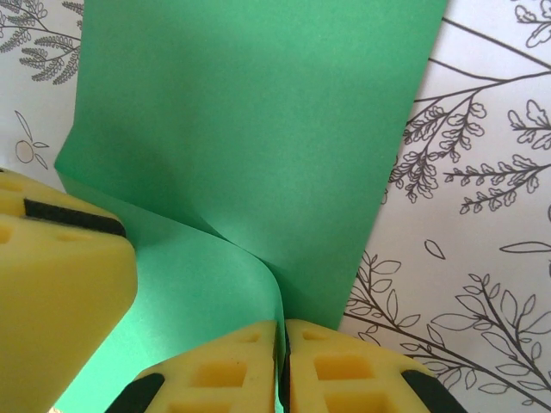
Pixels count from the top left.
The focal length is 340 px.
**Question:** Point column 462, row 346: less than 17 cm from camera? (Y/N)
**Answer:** Y

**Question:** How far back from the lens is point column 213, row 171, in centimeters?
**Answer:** 9.0 cm

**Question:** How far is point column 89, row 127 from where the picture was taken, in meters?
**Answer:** 0.104 m

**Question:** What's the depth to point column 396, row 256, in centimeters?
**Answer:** 8.0 cm

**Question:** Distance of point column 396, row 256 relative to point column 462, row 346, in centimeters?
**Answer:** 2.6 cm

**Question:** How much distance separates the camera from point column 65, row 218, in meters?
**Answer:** 0.076 m

